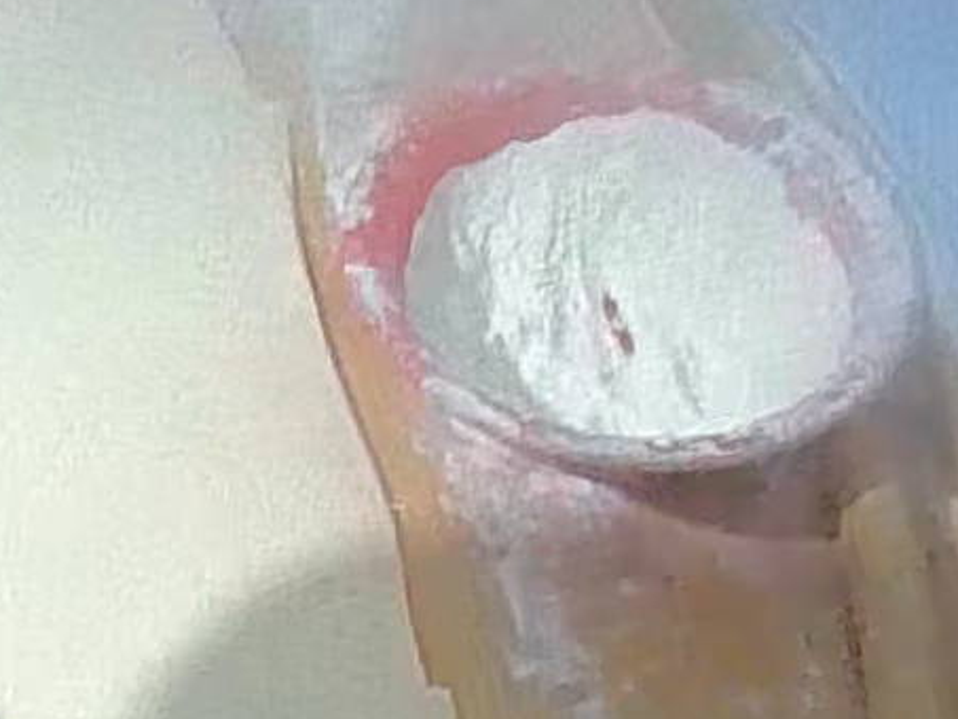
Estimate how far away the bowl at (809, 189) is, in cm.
56.8
